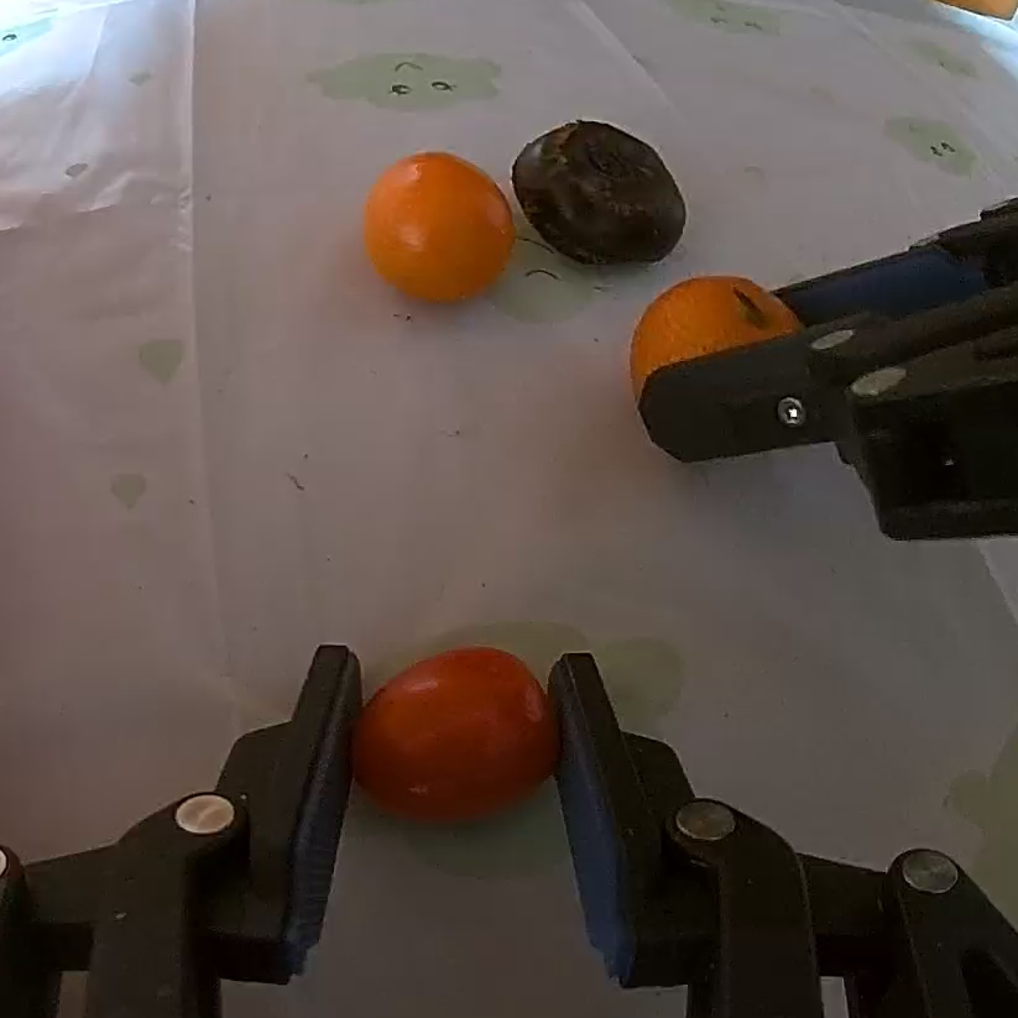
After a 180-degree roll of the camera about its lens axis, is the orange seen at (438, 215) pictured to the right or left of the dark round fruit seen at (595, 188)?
right
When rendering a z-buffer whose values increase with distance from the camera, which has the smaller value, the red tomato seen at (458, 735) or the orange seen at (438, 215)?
the red tomato
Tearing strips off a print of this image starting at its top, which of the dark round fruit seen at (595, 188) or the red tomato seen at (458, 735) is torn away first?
the dark round fruit
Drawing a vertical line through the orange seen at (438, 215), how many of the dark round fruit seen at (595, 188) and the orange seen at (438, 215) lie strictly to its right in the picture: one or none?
one
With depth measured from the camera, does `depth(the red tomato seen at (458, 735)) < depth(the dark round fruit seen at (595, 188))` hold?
yes
